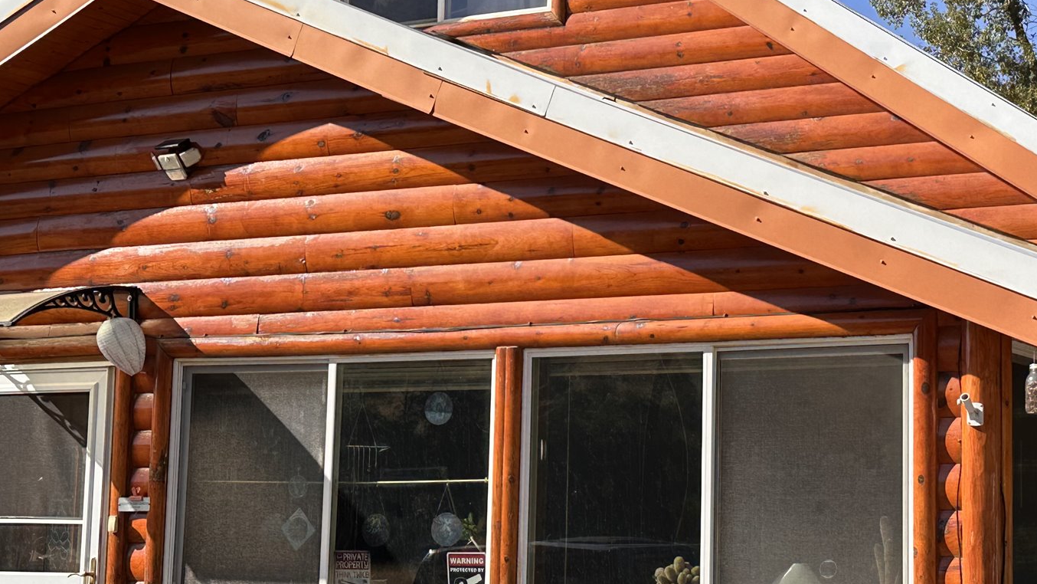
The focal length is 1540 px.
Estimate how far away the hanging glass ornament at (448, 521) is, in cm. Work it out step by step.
Edge pixels: (444, 487), (462, 536)
Physical span ≈ 27.4 cm
Span in pixels = √((462 − 444)² + (536 − 487)²) = 52 px
Depth = focal length × physical span ÷ span in pixels = 1540 × 27.4 ÷ 52 = 811.5 cm
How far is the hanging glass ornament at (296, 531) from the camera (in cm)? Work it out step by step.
Edge pixels: (308, 518), (286, 540)
Physical span ≈ 16.9 cm
Span in pixels = √((308 − 286)² + (540 − 518)²) = 31 px
Depth = focal length × physical span ÷ span in pixels = 1540 × 16.9 ÷ 31 = 839.5 cm
